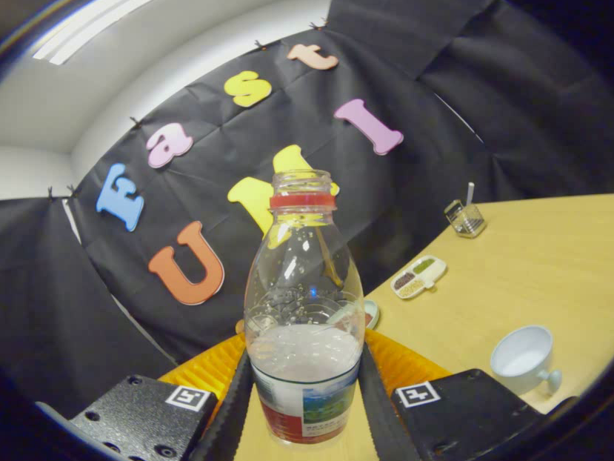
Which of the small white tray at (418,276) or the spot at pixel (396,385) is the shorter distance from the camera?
spot at pixel (396,385)
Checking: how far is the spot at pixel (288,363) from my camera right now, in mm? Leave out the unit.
88
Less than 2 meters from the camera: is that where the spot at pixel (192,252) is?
yes
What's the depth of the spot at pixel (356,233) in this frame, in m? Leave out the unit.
0.835
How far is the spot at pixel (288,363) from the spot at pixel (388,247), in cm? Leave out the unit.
79.8
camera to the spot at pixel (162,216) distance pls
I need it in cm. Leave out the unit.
87.6
